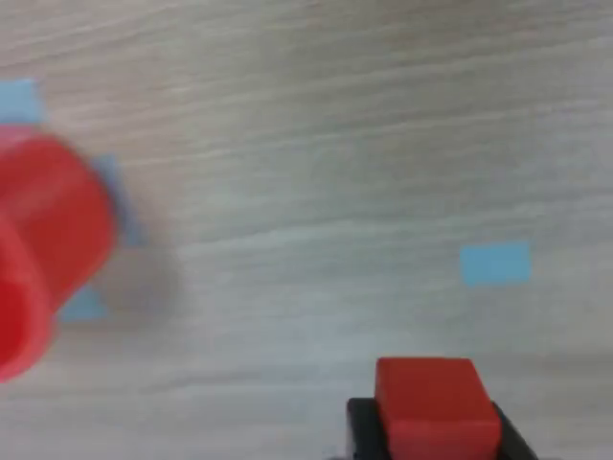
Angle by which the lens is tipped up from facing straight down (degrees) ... 27
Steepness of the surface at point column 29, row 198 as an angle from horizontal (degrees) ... 78
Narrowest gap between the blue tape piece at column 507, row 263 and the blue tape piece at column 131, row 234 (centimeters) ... 14.0
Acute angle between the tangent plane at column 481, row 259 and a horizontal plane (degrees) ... 1
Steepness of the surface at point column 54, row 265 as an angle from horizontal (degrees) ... 81
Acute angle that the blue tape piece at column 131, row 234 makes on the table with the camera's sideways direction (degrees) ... 76
